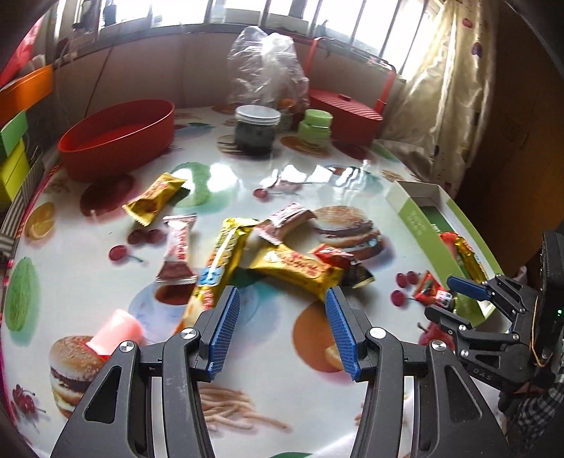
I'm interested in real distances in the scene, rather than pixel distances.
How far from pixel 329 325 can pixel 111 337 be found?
0.168m

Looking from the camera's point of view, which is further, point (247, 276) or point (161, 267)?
point (247, 276)

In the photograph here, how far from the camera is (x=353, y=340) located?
0.073 meters

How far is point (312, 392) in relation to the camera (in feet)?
0.434

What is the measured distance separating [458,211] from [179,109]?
2.116 ft

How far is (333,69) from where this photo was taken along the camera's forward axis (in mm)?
481

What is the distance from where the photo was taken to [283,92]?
1.185 feet

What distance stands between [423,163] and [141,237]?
2.660ft

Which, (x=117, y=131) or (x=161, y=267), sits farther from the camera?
(x=117, y=131)

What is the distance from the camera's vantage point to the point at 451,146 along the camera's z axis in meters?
0.542

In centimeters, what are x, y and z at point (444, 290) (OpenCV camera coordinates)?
(19.6, 6.5, 19.8)

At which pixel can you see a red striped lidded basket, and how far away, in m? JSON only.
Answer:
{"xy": [345, 109], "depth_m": 0.387}

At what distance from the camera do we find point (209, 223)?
0.214m

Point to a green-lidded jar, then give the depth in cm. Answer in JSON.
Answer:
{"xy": [316, 127], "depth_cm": 35.0}

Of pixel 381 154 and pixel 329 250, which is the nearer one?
pixel 329 250

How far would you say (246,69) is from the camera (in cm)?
33.5

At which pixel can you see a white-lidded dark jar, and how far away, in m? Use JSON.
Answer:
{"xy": [257, 130], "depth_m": 0.300}

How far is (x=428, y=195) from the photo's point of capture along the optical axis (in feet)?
1.141

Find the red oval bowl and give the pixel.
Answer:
[120, 137]

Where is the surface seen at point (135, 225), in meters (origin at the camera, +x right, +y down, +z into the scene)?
(-0.152, -0.012, 0.191)

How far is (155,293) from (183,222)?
7.0cm
